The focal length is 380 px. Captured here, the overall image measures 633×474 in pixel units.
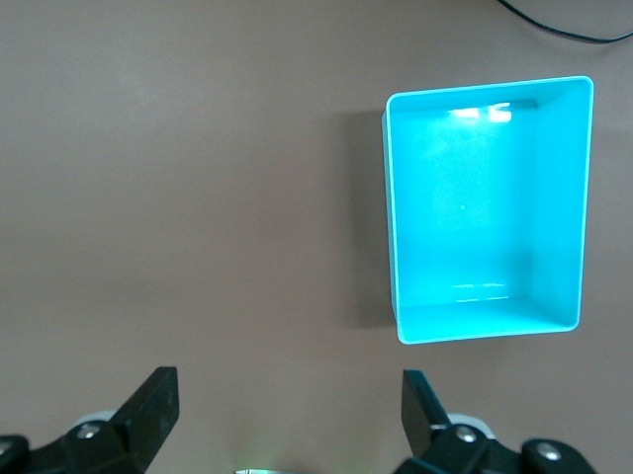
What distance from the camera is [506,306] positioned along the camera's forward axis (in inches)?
22.66

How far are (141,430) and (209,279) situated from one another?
1.621 feet

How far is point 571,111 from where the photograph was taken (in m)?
0.479

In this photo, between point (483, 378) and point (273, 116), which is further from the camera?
point (483, 378)

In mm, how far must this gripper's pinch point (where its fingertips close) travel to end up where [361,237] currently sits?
430

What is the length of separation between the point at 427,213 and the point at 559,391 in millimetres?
384

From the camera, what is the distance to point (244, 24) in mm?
521

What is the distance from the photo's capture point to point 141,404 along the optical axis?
0.396 feet

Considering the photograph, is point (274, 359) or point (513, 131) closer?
point (513, 131)

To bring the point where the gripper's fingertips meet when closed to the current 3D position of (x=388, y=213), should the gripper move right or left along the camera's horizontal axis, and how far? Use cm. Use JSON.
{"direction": "right", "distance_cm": 10.9}

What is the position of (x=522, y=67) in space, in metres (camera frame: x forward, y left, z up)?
(0.529, -0.285, 0.239)

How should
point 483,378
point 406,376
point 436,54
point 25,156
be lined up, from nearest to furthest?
point 406,376 → point 436,54 → point 25,156 → point 483,378

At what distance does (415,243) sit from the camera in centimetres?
58.5

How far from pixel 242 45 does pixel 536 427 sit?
0.771 m

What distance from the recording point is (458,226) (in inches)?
22.77

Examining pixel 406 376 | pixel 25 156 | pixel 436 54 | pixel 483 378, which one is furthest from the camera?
pixel 483 378

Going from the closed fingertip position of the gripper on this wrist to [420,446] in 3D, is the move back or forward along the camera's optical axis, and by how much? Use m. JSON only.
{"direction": "back", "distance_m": 0.044}

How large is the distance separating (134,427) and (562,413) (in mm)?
746

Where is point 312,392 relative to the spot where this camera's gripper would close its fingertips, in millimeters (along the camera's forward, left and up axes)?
(476, 1, -199)

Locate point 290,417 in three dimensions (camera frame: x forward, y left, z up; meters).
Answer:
(0.650, 0.049, -0.305)

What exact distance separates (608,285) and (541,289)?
0.404ft

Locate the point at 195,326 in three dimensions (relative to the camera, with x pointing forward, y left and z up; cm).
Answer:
(61.6, 19.9, -14.2)

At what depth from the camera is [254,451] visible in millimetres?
666

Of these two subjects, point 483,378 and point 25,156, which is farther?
point 483,378

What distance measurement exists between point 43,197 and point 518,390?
81.9cm

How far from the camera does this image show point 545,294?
1.846 feet

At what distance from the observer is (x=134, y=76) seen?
21.14 inches
